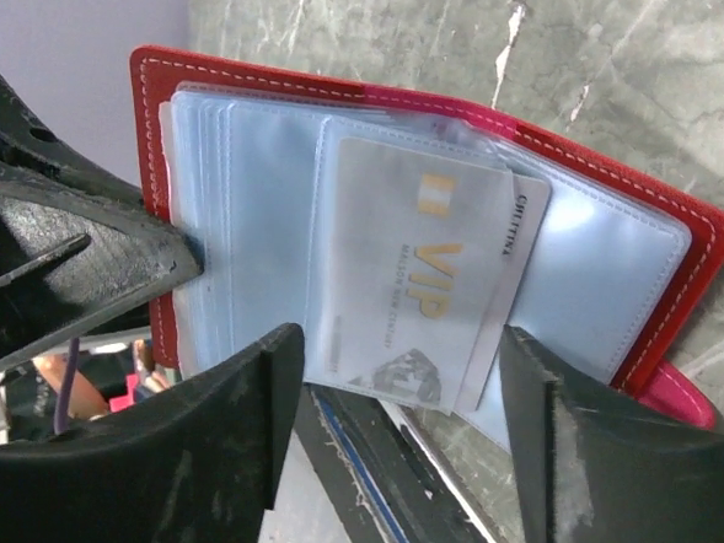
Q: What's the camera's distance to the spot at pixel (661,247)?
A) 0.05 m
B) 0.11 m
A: B
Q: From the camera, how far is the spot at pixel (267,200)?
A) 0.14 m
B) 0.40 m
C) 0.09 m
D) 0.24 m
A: A
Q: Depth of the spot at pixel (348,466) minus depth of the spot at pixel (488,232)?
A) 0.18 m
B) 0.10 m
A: A
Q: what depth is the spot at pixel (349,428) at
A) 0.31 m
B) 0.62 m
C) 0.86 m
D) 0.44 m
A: A
